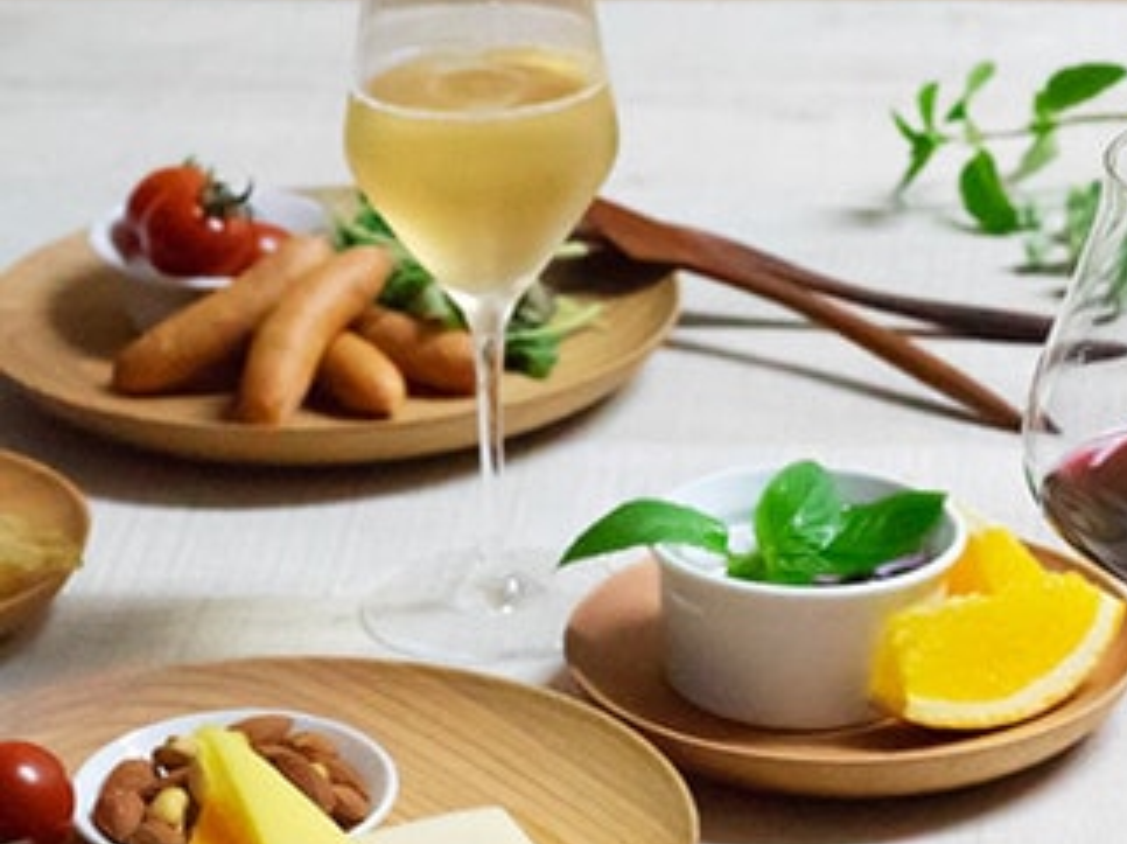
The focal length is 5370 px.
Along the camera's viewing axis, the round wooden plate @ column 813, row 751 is 1.38 m out.
